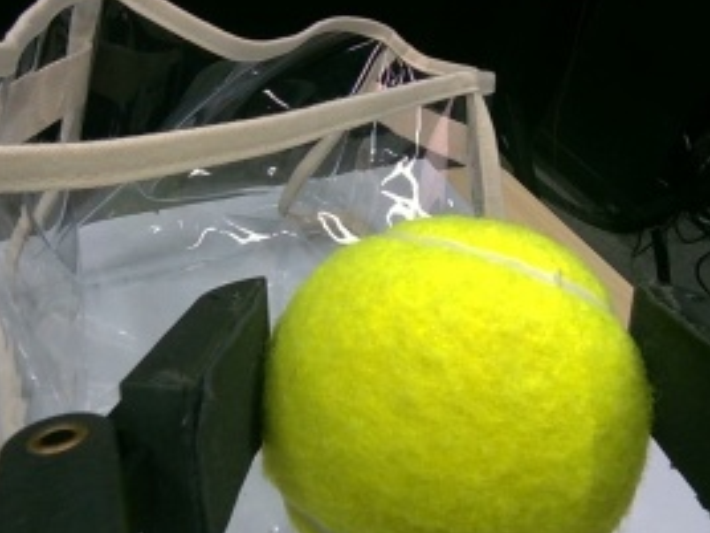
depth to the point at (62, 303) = 36.0 centimetres
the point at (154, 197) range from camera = 40.3 centimetres
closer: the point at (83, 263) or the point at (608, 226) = the point at (83, 263)
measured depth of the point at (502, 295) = 6.8 centimetres
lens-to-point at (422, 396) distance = 6.4 centimetres
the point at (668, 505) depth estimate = 31.5 centimetres
